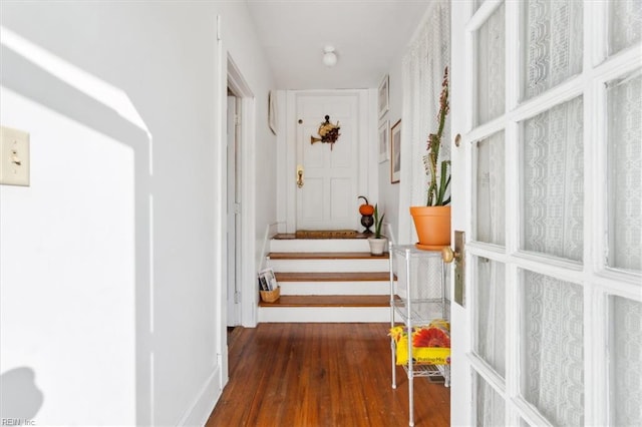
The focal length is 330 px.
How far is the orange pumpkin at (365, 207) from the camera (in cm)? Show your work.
Edges: (363, 195), (363, 216)
Physical size ≈ 24.6 cm
Apparent size = 216 - 195 = 21 px
Depth = focal length × physical size / apparent size = 330 × 24.6 / 21 = 386.6 cm
